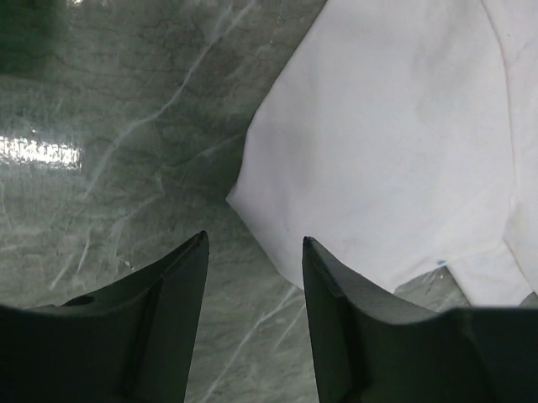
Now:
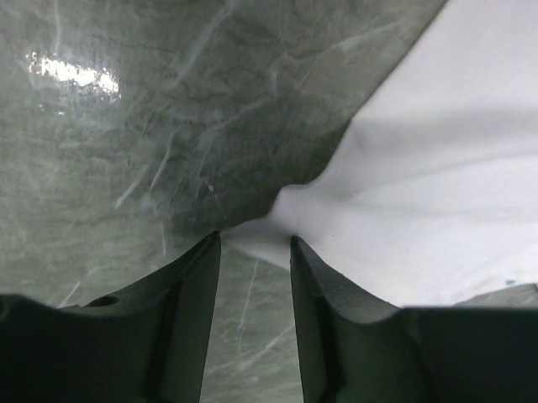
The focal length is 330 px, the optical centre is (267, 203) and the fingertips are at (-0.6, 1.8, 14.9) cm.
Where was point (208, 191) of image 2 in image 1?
[125, 266]
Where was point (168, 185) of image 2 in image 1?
[92, 266]
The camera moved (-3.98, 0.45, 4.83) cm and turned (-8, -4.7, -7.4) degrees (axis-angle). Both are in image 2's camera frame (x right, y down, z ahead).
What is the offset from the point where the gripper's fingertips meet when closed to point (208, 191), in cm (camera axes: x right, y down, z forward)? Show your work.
Same point in image 1: (125, 266)
Lens distortion: small
Corrected for the turn = (125, 266) rotated by (8, 4.7, 7.4) degrees = (154, 202)
Parallax in x = 154 − 208 = -54 px
Pixels from centre = 154 − 267 = -113 px
Depth = (focal length × move right − pixels from centre × move ahead) / parallax = (330 × (-3.98) − (-113) × 4.83) / (-54) = (-1313.4 − (-545.79)) / (-54) = -767.61 / (-54) = 14.2 cm
Right of the camera = (x − centre x) × depth / focal length = (208 − 267) × 14.2 / 330 = -2.5 cm
Down from the camera = (y − centre y) × depth / focal length = (191 − 203) × 14.2 / 330 = -0.5 cm
From the fingertips = (right, down, depth) − fingertips = (-2.5, -0.5, 14.2) − (-0.6, 1.8, 14.9) = (-1.9, -2.3, -0.7) cm
Would the fingertips close on that exact spot? no
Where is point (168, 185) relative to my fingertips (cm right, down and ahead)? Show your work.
Same point in image 1: (92, 266)
Lens distortion: small
Corrected for the turn = (92, 266) rotated by (8, 4.7, 7.4) degrees = (124, 198)
Parallax in x = 124 − 168 = -44 px
Pixels from centre = 124 − 267 = -143 px
Depth = (focal length × move right − pixels from centre × move ahead) / parallax = (330 × (-3.98) − (-143) × 4.83) / (-44) = (-1313.4 − (-690.69)) / (-44) = -622.71 / (-44) = 14.2 cm
Right of the camera = (x − centre x) × depth / focal length = (168 − 267) × 14.2 / 330 = -4.3 cm
Down from the camera = (y − centre y) × depth / focal length = (185 − 203) × 14.2 / 330 = -0.8 cm
From the fingertips = (right, down, depth) − fingertips = (-4.3, -0.8, 14.2) − (-0.6, 1.8, 14.9) = (-3.7, -2.6, -0.7) cm
Would the fingertips close on that exact spot? no
